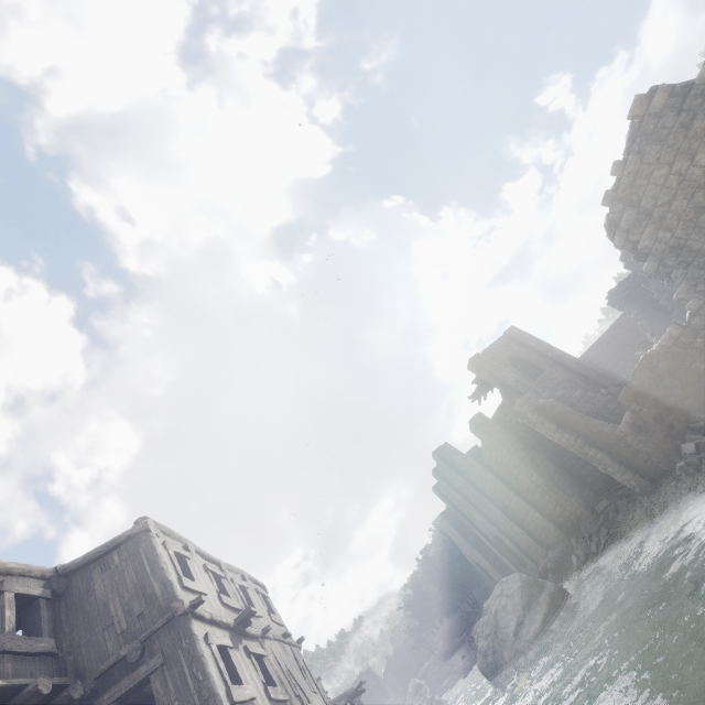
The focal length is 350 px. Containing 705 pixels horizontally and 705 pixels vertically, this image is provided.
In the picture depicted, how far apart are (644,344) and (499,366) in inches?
500

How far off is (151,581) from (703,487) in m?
17.8

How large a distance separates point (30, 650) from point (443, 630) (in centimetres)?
7152

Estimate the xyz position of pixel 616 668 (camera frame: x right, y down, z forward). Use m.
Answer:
(7.96, 9.53, 10.64)

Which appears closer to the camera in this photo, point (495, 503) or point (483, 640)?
point (483, 640)

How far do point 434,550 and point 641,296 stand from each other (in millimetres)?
46247

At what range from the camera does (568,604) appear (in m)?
18.9

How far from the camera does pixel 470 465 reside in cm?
3145

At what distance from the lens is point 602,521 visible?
20188 millimetres

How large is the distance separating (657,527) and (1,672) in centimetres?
2062

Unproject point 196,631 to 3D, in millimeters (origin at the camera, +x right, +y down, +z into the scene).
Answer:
(-3384, 6062, 7652)

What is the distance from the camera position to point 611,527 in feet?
64.4

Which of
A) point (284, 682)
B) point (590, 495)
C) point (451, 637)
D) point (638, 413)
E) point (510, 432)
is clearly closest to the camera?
point (284, 682)

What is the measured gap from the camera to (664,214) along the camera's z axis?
37.8 ft

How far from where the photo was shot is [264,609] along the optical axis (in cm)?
1389

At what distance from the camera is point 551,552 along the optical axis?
26.1m

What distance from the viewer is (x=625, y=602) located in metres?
13.6

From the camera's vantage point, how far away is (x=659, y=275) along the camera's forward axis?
49.1ft

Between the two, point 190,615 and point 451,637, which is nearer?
point 190,615

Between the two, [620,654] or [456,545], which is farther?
[456,545]

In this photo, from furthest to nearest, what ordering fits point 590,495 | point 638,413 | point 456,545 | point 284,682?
point 456,545 → point 590,495 → point 638,413 → point 284,682

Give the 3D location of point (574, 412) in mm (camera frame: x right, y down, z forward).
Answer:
(12121, 3279, 19250)

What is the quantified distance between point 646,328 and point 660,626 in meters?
21.7
